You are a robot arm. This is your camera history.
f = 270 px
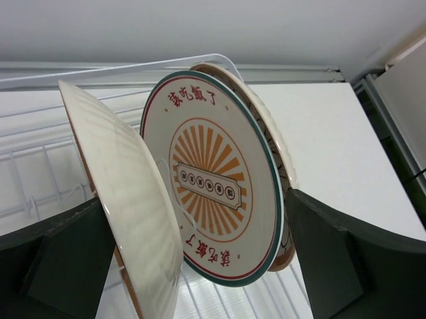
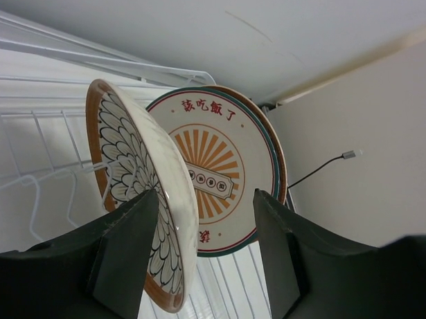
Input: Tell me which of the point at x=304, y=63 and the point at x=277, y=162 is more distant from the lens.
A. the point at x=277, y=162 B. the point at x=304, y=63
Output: B
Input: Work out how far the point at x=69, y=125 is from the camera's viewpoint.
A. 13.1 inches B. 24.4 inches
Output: A
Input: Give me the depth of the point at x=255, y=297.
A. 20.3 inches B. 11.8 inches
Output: A
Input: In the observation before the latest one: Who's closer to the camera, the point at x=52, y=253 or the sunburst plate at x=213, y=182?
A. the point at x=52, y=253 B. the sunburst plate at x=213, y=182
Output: A
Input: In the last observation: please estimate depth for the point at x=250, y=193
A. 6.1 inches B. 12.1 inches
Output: B
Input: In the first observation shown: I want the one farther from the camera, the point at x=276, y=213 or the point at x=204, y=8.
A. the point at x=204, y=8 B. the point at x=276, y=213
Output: A
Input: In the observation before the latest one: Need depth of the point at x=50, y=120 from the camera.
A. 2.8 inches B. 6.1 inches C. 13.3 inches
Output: C
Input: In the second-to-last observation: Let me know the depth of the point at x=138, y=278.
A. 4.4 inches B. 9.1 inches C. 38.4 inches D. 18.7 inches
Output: A
